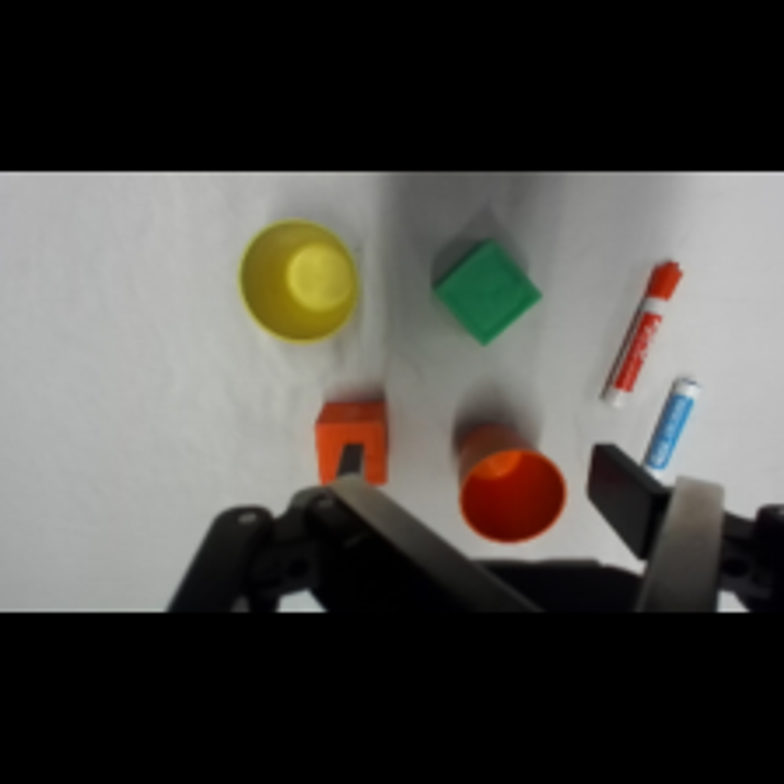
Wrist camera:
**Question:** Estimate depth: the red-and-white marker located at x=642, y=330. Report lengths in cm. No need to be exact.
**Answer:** 35 cm.

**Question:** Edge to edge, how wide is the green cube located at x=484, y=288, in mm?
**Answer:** 54 mm.

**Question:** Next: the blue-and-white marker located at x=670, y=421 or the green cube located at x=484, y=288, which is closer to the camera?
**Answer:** The green cube.

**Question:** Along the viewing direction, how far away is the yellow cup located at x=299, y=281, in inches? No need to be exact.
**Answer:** 14 in.

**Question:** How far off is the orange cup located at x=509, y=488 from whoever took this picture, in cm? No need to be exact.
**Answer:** 39 cm.

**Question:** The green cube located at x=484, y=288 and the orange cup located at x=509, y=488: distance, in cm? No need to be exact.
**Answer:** 18 cm.

